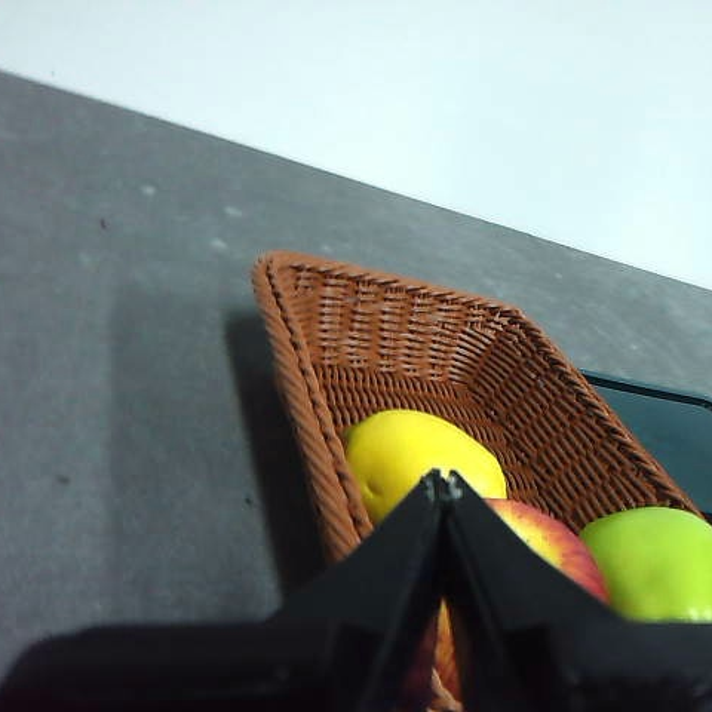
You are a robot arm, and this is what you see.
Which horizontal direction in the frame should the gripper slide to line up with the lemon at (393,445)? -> left
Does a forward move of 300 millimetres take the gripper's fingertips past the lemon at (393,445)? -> Yes
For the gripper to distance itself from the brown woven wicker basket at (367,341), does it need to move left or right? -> right
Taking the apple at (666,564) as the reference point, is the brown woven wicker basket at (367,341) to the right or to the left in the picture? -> left
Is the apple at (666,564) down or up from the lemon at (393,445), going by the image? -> down
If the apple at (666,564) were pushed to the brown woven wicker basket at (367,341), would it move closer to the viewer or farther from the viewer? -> farther
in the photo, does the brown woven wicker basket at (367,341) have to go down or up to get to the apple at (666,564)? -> down
